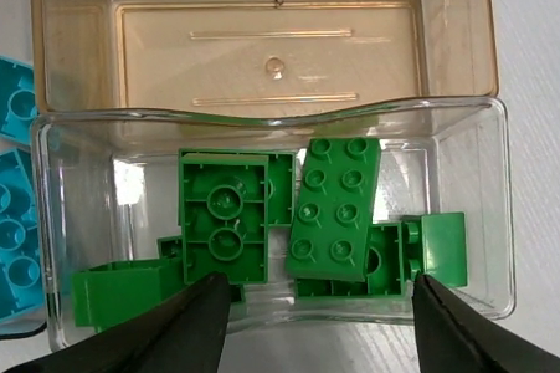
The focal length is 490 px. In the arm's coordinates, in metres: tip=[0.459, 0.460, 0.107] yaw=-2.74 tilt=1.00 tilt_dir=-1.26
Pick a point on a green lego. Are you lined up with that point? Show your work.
Green lego: pixel (333, 218)
Where the gripper would land, going straight down: (306, 284)
Gap right in the image ≈ 0.010 m
Gap up in the image ≈ 0.026 m
Image right, in the arm's axes = (cos(yaw), sin(yaw)) = (cos(-2.74), sin(-2.74)) = (-0.920, -0.391)
Image up, in the arm's axes = (-sin(yaw), cos(yaw)) = (0.391, -0.920)
Move = gap right * image right + gap up * image up = 0.010 * (-0.920, -0.391) + 0.026 * (0.391, -0.920) = (0.001, -0.028) m
Target = tip + move = (0.459, 0.460) + (0.001, -0.028) = (0.460, 0.432) m
Length of the move = sqrt(0.001^2 + (-0.028)^2) = 0.028 m
Lined up (within 0.02 m)? 0.028 >= 0.02, so no
